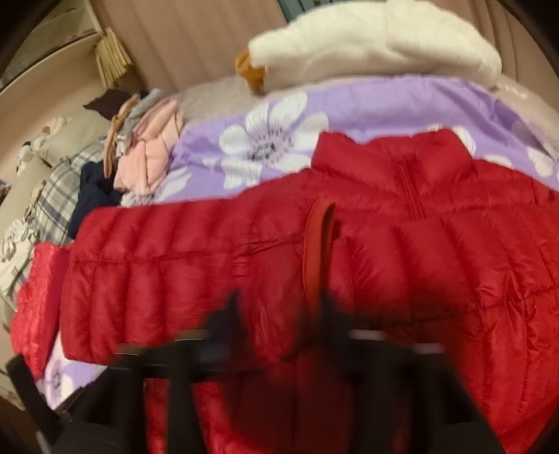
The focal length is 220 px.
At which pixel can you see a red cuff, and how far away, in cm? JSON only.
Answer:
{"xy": [320, 244], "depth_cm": 12.5}

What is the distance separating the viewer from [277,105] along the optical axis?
34.2 centimetres

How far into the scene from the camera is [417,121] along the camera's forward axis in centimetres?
24.5

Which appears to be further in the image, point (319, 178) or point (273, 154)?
point (273, 154)

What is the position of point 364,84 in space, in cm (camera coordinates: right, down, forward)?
(13.8, -25.4, 26.5)

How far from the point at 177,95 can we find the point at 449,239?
1387 millimetres

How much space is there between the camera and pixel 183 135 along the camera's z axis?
45.9 cm

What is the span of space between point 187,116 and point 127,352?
2.530ft

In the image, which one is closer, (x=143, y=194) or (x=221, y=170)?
(x=221, y=170)

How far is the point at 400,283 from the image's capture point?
11.6 cm

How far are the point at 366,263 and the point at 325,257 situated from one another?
0.097ft

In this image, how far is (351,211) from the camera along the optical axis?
16.9 centimetres

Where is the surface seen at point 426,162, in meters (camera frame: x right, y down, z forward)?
(0.147, -0.077, 0.169)

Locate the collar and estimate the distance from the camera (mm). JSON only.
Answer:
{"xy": [419, 157], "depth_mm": 174}

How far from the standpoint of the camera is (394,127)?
0.267 m

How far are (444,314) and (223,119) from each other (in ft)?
1.652

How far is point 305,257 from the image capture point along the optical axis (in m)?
0.123

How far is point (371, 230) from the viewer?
14.9 centimetres

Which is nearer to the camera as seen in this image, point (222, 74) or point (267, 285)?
point (267, 285)
